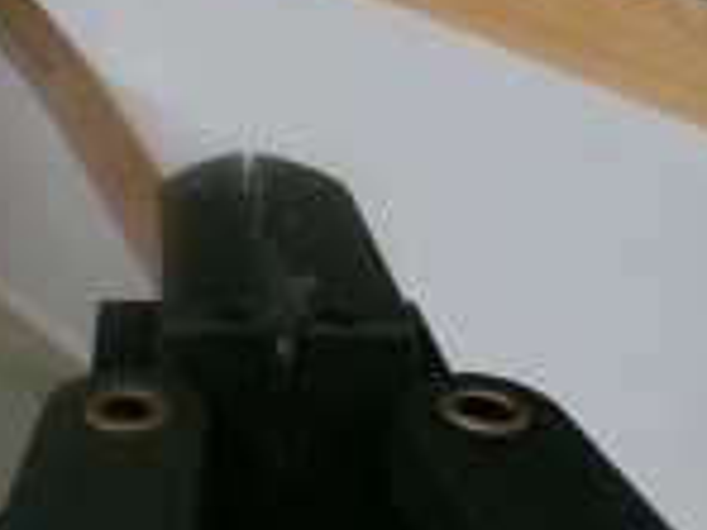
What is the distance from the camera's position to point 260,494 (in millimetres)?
81

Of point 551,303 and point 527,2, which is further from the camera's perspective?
point 527,2

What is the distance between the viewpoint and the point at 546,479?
0.07 m

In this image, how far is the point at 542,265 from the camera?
0.32 m

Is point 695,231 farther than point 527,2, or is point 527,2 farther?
point 527,2

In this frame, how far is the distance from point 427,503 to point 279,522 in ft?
0.06

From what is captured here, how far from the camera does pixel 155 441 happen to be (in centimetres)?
6.8

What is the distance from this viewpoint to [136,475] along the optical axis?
64 millimetres

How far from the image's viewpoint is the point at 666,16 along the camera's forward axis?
0.43 meters

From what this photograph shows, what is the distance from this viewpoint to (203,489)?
0.210ft

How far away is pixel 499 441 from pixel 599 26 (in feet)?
1.25

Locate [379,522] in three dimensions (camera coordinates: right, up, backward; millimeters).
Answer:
(1, -19, -81)

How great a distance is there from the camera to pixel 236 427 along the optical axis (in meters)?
0.08

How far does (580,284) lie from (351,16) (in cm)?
14.6

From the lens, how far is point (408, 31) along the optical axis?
0.39m

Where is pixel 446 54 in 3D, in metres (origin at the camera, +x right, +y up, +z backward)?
(0.032, 0.076, -0.385)

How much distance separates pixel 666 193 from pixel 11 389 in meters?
0.29

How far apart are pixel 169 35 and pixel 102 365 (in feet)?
1.05

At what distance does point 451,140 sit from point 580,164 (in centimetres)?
4.0

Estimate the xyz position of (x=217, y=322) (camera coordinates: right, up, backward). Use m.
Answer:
(-0.010, -0.004, -0.079)

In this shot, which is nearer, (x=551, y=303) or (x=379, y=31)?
(x=551, y=303)
